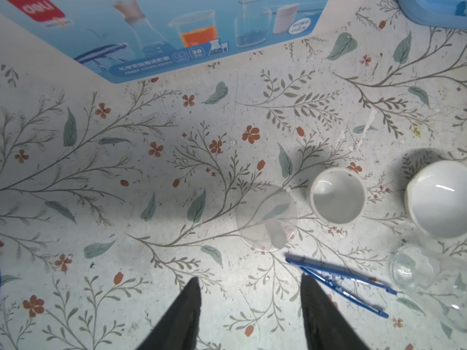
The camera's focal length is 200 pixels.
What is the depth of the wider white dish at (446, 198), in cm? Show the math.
Actual span ≈ 6.5 cm
Edge pixels: (425, 166), (466, 233)
Apparent span = √((466 - 425)² + (233 - 166)²) = 79 px
Distance = focal length × actual span / apparent span = 200 × 6.5 / 79 = 16.5 cm
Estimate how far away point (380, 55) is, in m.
0.194
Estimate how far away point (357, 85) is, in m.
0.193
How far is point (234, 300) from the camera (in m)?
0.188
